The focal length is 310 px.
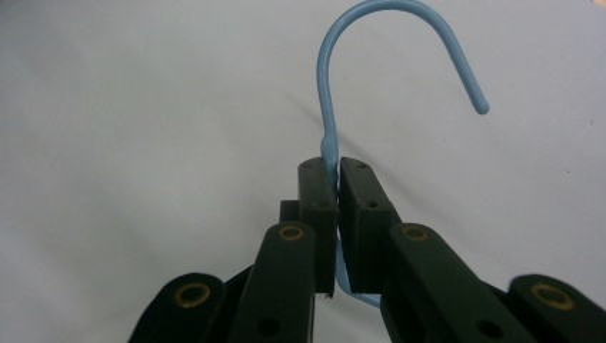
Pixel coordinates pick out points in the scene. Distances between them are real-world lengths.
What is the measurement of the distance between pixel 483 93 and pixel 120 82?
0.717 feet

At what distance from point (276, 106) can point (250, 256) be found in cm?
8.5

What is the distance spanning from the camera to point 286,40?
19.6 cm

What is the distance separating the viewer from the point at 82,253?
15.3cm

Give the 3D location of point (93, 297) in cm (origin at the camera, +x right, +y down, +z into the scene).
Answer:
(-10.0, 6.0, 14.7)

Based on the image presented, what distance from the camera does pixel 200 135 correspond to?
17.4cm

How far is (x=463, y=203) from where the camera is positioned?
16.7 centimetres

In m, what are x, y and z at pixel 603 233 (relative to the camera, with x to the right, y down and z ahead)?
(0.161, 0.033, 0.165)

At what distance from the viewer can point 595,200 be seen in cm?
17.1

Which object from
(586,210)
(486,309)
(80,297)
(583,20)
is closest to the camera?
(486,309)

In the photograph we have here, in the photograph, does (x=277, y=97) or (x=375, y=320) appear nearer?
(x=375, y=320)

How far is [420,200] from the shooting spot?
167 mm

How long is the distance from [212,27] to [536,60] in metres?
0.21

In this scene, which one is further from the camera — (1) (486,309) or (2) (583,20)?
(2) (583,20)

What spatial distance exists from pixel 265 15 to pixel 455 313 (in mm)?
203

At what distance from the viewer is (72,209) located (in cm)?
15.9

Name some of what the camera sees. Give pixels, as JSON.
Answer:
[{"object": "hook", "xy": [390, 5]}]

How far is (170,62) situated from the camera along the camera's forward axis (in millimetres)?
188
